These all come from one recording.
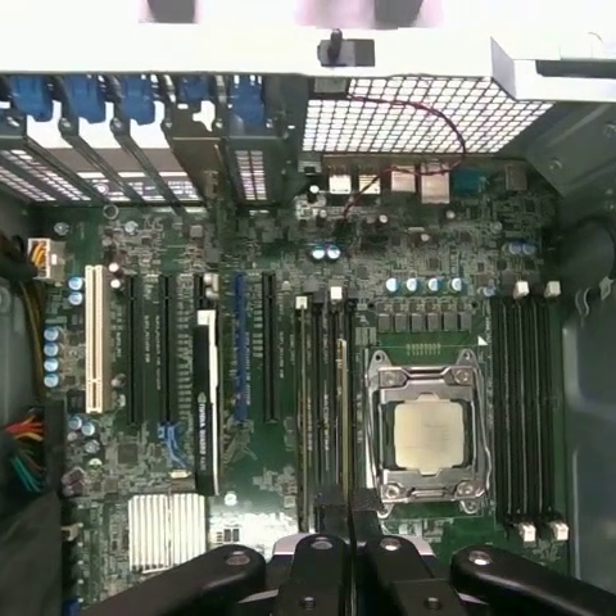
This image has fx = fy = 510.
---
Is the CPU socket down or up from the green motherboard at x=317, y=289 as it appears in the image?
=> down
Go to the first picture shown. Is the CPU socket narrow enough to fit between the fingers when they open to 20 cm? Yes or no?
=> yes
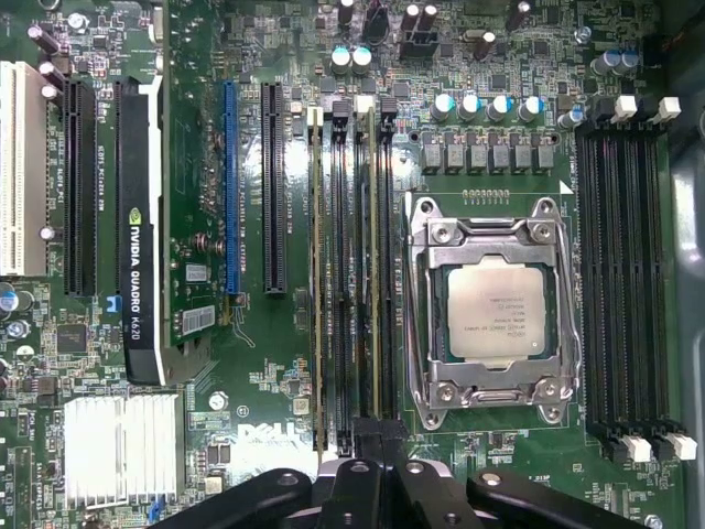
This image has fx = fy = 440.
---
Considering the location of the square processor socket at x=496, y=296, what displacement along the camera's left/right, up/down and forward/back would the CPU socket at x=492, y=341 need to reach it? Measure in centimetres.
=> right: 0.2 / up: 1.9 / forward: 0.1
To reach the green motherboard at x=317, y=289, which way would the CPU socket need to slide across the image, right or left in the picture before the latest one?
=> left
